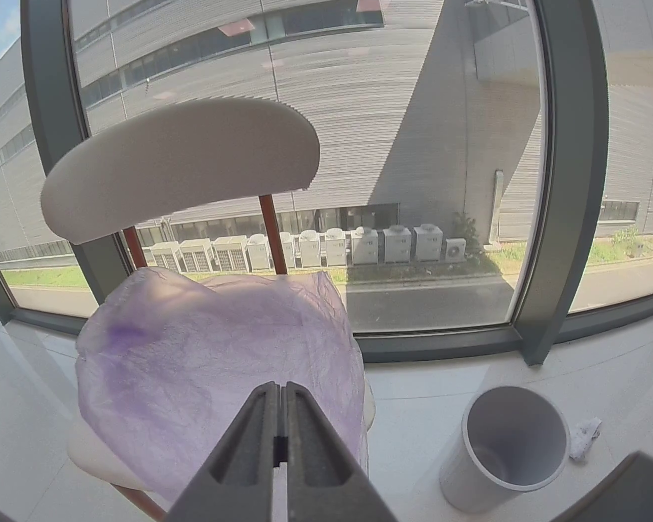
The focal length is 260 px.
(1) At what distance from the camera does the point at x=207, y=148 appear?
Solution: 35.5 cm
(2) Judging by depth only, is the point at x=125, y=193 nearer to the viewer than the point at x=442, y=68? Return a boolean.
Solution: True
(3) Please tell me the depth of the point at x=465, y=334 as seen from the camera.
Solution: 83.9 cm
